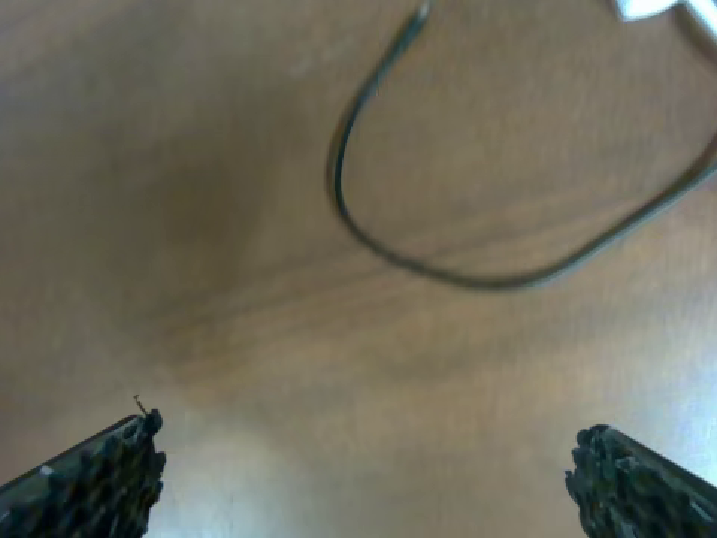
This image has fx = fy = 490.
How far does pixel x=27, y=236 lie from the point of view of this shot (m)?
0.395 meters
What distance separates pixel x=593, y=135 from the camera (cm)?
28.1 centimeters
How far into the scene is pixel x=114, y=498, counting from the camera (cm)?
8.1 centimeters
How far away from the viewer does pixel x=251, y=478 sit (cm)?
33.6 centimeters
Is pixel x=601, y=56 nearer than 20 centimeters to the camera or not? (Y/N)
N
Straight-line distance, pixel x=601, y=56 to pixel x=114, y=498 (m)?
0.317 meters
